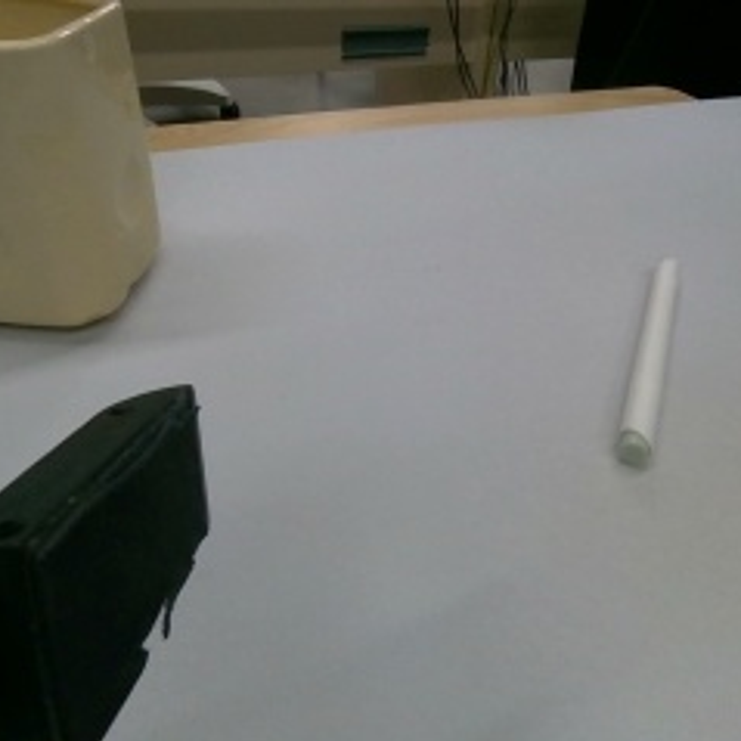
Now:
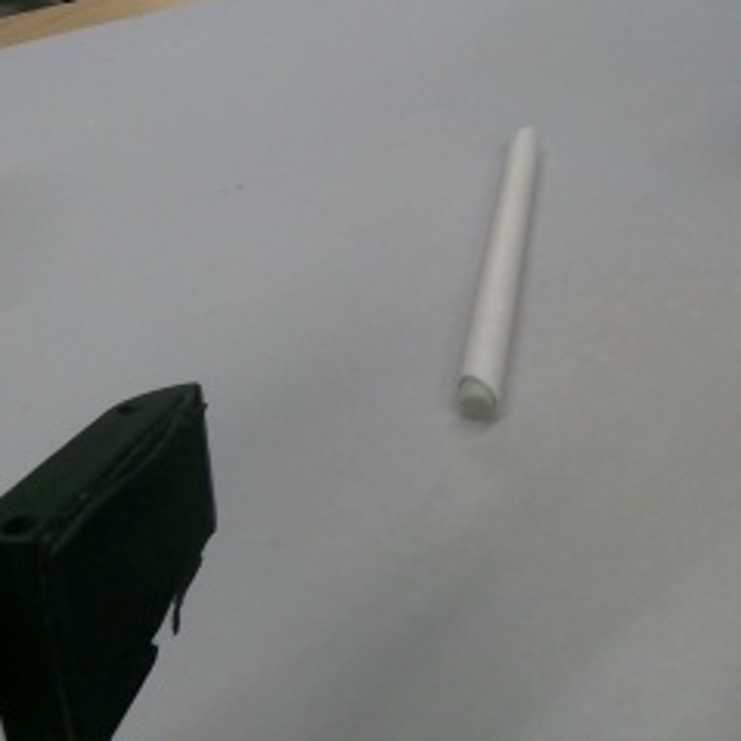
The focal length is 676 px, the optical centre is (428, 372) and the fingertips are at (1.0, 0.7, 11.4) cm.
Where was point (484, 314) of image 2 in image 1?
[640, 387]
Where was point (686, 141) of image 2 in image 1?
out of view
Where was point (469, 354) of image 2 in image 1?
[628, 415]
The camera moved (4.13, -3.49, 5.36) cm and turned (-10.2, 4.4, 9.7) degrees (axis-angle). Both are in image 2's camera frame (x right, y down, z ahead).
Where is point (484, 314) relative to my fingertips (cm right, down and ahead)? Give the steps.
Same point in image 1: (640, 387)
Lens distortion: small
With the camera's turn undone = (640, 387) rotated by (10.2, -4.4, -9.7) degrees = (577, 236)
Shift in x = 577 − 484 = 93 px
Pixels from centre = 577 − 428 = 149 px
Depth = (focal length × move right − pixels from centre × move ahead) ÷ shift = (676 × 4.13 − 149 × 5.36) ÷ 93 = (2791.88 − 798.64) ÷ 93 = 1993.24 ÷ 93 = 21.4 cm
Right of the camera = (x − centre x) × depth ÷ focal length = (484 − 428) × 21.4 ÷ 676 = 1.8 cm
Down from the camera = (y − centre y) × depth ÷ focal length = (314 − 372) × 21.4 ÷ 676 = -1.8 cm
Offset = (right, down, depth) − fingertips = (1.8, -1.8, 21.4) − (1.0, 0.7, 11.4) = (0.8, -2.5, 10.0) cm
If I closed now, would that point be between the fingertips? no
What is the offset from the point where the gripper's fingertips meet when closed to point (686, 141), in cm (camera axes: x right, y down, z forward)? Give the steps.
Same point in image 1: out of view, so can't triangulate
Estimated depth ≈ 29.5 cm
Right of the camera ≈ 11.4 cm
Down from the camera ≈ -10.2 cm
Offset = (right, down, depth) − fingertips = (11.4, -10.2, 29.5) − (1.0, 0.7, 11.4) = (10.4, -10.9, 18.1) cm
If I closed now, would that point be between the fingertips? no
